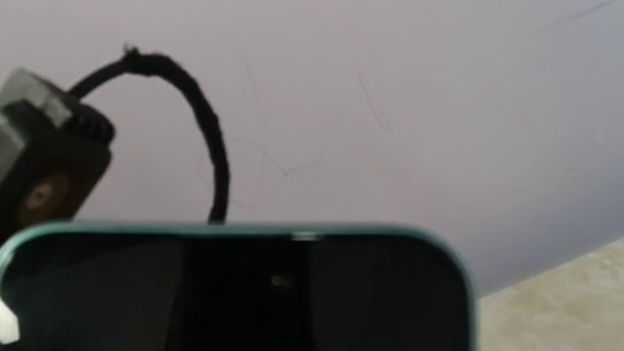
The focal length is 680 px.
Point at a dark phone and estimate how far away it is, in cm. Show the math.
Location: (176, 337)
Endpoints: (21, 334), (472, 334)
Apparent span = 472 - 21 = 451 px
Real span ≈ 6.3 cm
Distance from the camera = focal length · real span / apparent span = 680 · 6.3 / 451 = 9.5 cm
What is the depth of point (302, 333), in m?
0.090
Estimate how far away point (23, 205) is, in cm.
14.3
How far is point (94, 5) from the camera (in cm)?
45.9
